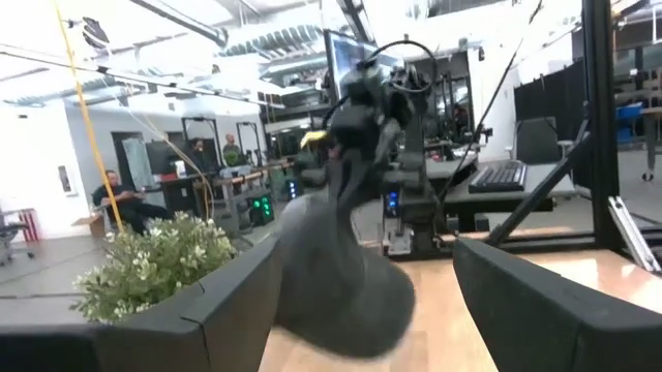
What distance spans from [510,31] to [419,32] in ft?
3.927

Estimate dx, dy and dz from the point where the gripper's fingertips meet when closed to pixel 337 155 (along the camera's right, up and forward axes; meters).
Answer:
(-0.005, 0.064, 0.335)

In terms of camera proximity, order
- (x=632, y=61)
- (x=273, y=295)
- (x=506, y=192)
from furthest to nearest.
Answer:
(x=632, y=61), (x=506, y=192), (x=273, y=295)

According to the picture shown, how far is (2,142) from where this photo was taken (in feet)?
16.068

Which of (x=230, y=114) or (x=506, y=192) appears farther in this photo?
(x=230, y=114)

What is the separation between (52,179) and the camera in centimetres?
523.7

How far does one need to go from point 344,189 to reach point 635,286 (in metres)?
0.491

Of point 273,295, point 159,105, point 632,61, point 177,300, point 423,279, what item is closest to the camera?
point 177,300

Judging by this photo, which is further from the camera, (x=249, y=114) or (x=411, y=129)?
(x=249, y=114)

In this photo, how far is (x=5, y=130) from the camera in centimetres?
492.7

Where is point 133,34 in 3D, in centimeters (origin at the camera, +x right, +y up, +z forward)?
(-254.7, 197.3, 422.3)

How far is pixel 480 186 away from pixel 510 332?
106.9 centimetres

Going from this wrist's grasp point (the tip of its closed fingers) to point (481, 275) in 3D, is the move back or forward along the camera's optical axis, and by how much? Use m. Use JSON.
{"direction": "back", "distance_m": 0.020}

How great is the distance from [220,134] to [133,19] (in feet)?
5.761

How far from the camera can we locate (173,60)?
473.7 cm

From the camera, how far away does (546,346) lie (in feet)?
0.218

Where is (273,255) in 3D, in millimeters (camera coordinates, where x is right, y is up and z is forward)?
(-17, -19, 95)

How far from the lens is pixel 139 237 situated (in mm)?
394

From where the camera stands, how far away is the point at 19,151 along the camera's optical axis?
198.69 inches

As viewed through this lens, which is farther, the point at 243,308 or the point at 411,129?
the point at 411,129

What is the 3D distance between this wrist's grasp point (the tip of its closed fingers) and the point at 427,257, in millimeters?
691

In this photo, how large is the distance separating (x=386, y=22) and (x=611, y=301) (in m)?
4.971

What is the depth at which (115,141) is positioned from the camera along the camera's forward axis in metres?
4.921

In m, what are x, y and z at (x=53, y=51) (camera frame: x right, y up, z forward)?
(-3.446, 1.698, 4.069)

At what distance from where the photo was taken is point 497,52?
4443mm

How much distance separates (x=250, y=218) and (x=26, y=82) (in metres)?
3.767

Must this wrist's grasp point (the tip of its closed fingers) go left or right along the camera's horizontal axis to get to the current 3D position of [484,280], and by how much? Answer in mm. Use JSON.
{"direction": "right", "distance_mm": 30}
